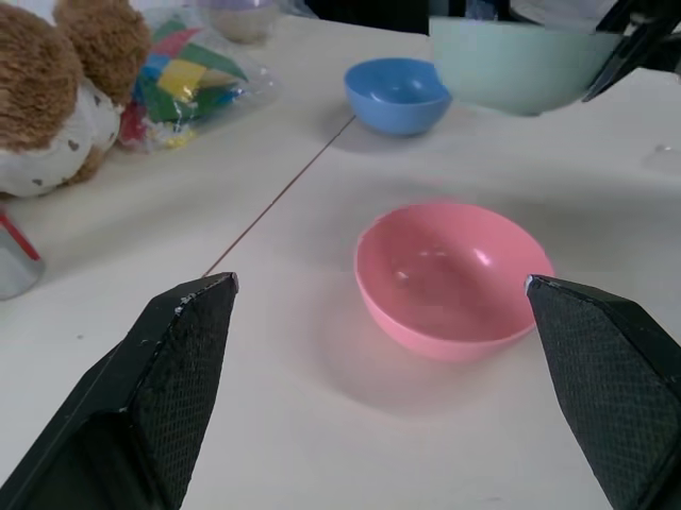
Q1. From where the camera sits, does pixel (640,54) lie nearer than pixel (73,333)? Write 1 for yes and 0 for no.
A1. 1

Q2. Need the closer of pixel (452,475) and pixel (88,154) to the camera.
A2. Pixel (452,475).

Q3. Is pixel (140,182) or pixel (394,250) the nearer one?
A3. Pixel (394,250).

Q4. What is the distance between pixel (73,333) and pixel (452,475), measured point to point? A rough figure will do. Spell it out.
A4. Twenty-six centimetres.

